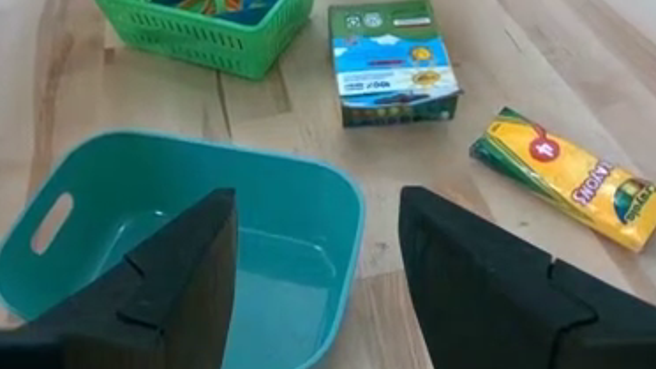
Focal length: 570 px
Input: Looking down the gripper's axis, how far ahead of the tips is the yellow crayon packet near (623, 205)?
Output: 15.0 cm.
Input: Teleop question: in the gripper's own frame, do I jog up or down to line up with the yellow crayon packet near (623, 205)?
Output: Down.
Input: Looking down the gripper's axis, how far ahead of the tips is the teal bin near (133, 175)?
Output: 18.0 cm.
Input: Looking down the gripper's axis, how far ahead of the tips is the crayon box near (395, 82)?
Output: 23.7 cm.
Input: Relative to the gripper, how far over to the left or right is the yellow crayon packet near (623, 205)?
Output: 16.4 cm to the right.
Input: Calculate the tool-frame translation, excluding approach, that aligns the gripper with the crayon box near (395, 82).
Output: 6.6 cm to the right and 4.9 cm down.
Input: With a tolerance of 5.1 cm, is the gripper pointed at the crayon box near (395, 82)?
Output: No.
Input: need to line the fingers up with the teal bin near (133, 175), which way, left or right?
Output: Left.
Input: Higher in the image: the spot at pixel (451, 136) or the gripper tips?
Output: The spot at pixel (451, 136).
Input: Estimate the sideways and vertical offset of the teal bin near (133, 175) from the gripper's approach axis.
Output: 8.4 cm to the left and 8.4 cm down.
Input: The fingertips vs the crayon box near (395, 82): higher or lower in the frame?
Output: Lower.
